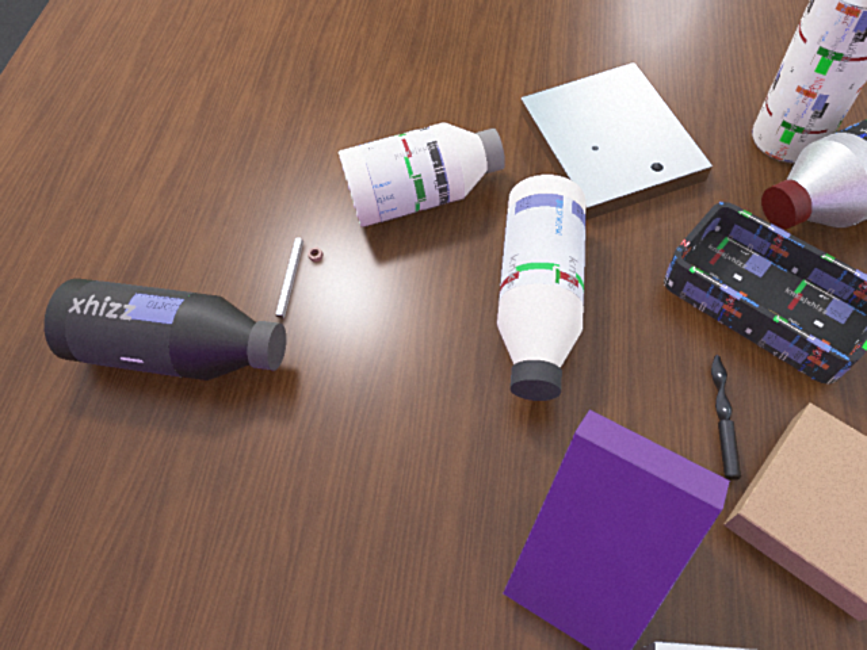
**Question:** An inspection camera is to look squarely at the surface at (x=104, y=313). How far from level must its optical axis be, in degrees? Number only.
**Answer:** 78

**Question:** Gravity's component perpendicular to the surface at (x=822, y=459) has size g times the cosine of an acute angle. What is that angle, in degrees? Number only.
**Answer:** 0

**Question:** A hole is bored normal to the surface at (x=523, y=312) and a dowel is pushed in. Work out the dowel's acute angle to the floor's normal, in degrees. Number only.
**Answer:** 35

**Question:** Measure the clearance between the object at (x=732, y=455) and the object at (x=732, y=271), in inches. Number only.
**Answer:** 1

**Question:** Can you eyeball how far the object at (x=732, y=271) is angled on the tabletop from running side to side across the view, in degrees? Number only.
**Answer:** 42

